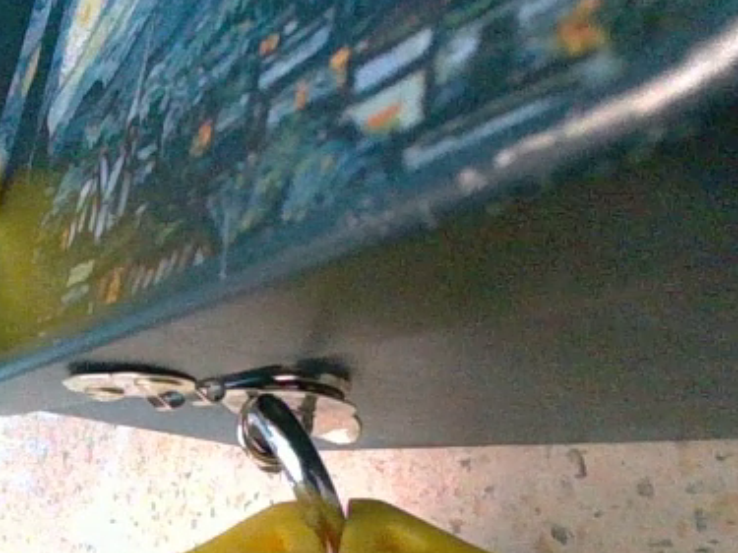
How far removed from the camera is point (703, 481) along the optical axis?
0.100m

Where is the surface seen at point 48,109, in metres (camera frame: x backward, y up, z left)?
(-0.127, 0.028, 0.054)

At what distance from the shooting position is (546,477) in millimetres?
119

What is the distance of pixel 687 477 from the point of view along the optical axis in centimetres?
10.2

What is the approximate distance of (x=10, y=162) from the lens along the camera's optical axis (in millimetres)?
139

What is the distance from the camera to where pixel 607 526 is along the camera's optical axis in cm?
10.8

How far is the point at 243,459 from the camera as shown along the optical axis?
190 mm

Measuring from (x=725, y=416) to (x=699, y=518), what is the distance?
2.0 centimetres

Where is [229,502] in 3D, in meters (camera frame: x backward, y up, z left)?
(-0.189, -0.056, 0.035)

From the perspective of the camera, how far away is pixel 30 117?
136mm

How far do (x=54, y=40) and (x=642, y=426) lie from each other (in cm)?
11.9

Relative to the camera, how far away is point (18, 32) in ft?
2.166

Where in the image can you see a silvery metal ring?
(282, 449)
